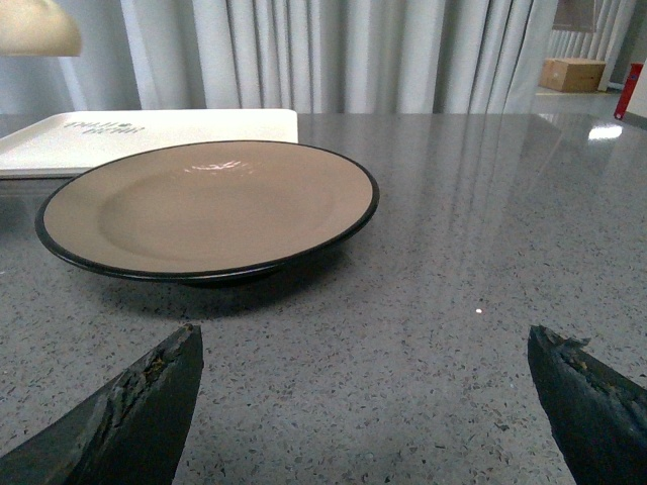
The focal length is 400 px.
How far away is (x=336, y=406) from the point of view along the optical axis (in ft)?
0.60

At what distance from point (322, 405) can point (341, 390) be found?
1.2 centimetres

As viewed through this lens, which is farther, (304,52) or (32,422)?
(304,52)

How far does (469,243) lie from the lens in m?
0.32

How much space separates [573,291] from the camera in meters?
0.26

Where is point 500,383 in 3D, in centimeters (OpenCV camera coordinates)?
(8.6, 6.6, 19.5)

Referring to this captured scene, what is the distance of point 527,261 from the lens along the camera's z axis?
0.29 meters

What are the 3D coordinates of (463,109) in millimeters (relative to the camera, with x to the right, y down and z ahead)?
(246, -243, 706)

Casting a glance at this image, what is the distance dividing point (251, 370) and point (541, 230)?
0.871 ft

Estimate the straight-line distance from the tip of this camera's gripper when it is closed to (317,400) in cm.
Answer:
9.9

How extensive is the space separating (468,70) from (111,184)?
59.4cm

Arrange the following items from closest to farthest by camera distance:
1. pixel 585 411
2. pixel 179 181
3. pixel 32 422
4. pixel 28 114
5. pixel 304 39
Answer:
pixel 585 411
pixel 32 422
pixel 179 181
pixel 304 39
pixel 28 114

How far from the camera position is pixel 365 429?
0.17 meters

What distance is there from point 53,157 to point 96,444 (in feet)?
1.78

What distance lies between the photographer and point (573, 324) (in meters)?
0.23

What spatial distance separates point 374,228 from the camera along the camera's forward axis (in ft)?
1.09

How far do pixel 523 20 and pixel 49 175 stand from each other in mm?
698

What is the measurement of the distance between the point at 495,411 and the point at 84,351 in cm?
20.9

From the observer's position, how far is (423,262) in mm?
291

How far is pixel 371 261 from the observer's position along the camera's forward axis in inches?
11.48

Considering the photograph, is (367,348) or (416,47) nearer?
(367,348)

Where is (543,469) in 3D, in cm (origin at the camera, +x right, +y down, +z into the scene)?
(8.7, 8.8, 15.8)

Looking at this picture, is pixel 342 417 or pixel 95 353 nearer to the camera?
pixel 342 417

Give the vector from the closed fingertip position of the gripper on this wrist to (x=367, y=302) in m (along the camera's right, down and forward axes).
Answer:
(0.019, 0.012, 0.149)

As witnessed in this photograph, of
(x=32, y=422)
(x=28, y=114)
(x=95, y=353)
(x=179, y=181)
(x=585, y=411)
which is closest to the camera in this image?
(x=585, y=411)

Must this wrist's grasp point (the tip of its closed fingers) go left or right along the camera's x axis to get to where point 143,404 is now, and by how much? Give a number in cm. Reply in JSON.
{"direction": "left", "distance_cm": 4.1}

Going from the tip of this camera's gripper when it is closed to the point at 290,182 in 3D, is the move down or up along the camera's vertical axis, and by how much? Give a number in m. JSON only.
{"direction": "up", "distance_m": 0.078}
